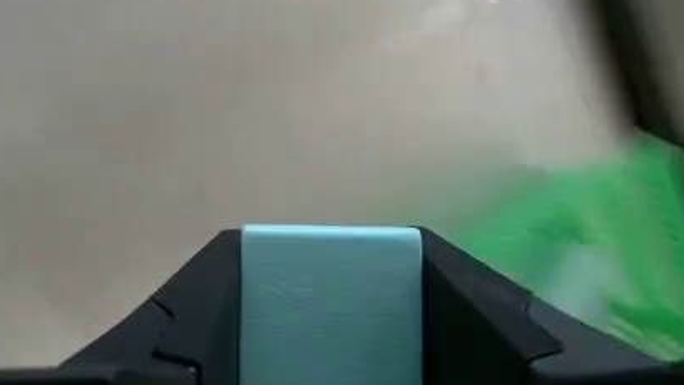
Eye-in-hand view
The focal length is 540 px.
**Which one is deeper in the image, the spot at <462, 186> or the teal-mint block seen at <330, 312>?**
spot at <462, 186>

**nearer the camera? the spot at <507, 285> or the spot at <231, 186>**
spot at <507, 285>

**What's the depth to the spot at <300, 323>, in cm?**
9.0

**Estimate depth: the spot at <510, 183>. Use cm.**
30.3

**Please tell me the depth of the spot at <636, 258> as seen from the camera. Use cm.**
30.9

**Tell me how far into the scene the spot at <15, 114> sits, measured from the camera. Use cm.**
18.8

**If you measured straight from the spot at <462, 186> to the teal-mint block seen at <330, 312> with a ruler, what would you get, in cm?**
20.9

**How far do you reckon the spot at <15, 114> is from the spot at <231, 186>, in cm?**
8.8

